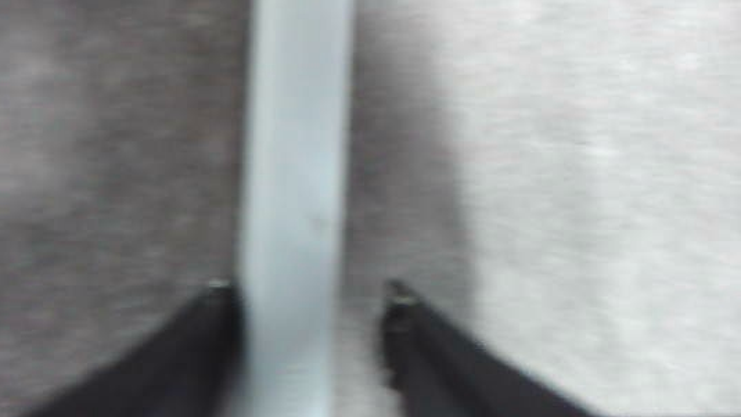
> Q: Based on the wrist camera image, which vertical direction must the end effector shift to point directly at the handle near column 298, row 189?
up
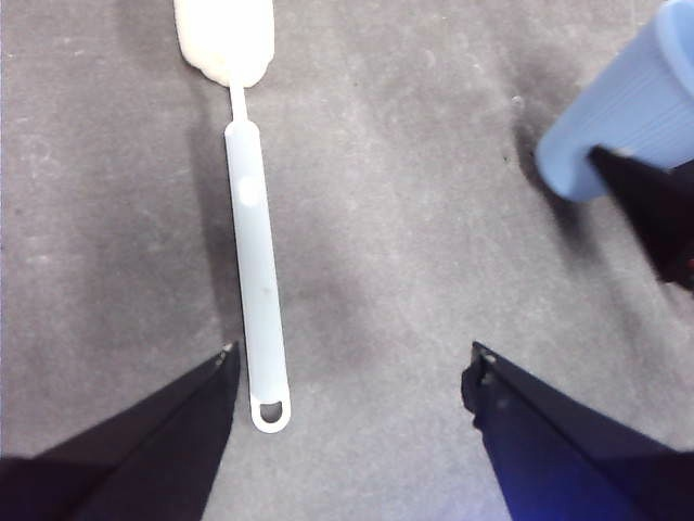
> Q: Based on the wrist camera image, which vertical direction must the end effector shift to point directly at the cup near column 629, row 107?
up
